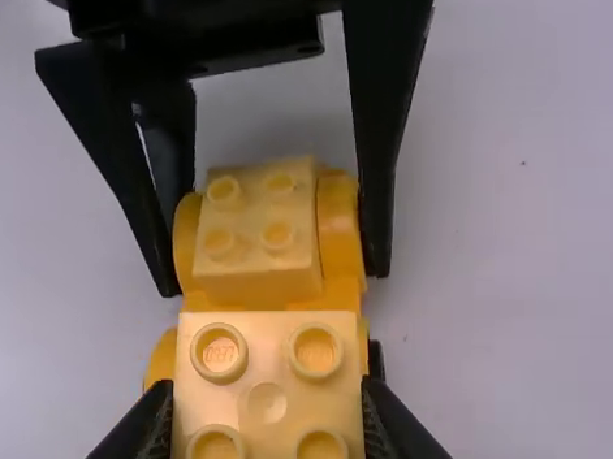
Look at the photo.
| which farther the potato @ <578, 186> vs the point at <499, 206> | Can't see any potato. |
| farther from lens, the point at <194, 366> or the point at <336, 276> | The point at <336, 276>. |
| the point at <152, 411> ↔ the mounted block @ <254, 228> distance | 5.4 cm. |
